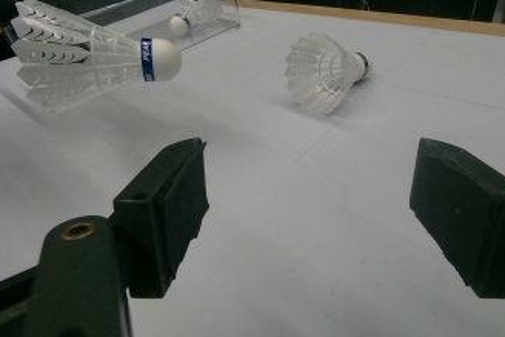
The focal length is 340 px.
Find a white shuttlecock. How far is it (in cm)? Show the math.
Position in the image: (80, 59)
Opposite edges: (77, 104), (101, 28)
Size in the image = sqrt((101 - 77)^2 + (104 - 28)^2) = 80 px
True size ≈ 4.6 cm
Distance = focal length * true size / size in the image = 340 * 4.6 / 80 = 19.5 cm
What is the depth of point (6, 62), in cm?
46.7
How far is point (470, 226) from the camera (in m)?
0.074
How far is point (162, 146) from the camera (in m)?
0.262
